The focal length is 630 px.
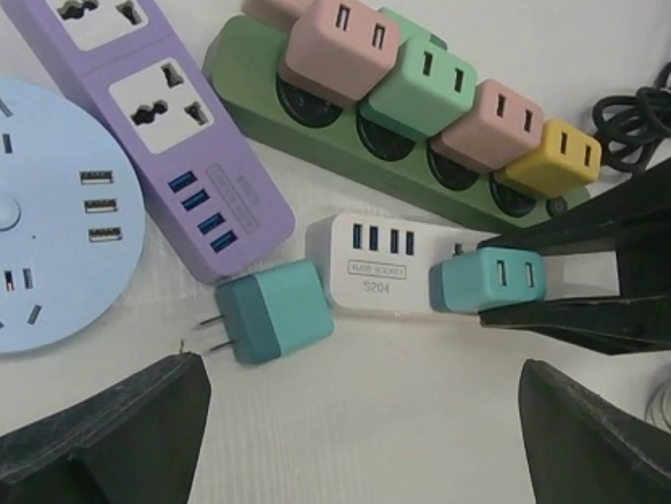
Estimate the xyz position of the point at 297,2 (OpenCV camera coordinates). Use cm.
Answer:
(-1.8, -12.5, 32.8)

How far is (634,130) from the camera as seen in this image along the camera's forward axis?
1.441 feet

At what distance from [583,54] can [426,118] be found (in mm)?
216

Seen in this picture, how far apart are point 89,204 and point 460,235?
18.8 centimetres

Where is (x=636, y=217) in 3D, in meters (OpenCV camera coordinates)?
(0.135, -0.016, 0.275)

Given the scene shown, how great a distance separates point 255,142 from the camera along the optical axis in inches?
13.19

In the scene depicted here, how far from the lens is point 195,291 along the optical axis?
309 mm

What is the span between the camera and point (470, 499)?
0.360 meters

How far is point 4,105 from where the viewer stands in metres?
0.260

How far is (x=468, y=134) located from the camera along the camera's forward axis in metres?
0.319

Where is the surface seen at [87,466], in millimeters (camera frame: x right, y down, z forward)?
(-35, 31, 91)

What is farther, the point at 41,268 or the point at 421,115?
the point at 421,115

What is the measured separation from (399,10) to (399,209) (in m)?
0.122

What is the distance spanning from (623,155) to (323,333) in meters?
0.275

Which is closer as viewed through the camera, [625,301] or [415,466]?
[625,301]

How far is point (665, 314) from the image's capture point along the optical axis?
258 mm

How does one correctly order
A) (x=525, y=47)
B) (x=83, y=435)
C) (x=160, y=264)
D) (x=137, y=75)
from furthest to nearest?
(x=525, y=47) → (x=160, y=264) → (x=137, y=75) → (x=83, y=435)

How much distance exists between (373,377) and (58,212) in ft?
0.578

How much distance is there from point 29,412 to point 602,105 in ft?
1.283

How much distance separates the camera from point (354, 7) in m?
0.281

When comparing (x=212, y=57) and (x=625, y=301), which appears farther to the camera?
(x=212, y=57)

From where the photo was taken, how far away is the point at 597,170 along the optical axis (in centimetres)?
33.8

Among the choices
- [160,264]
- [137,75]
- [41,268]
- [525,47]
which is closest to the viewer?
[41,268]
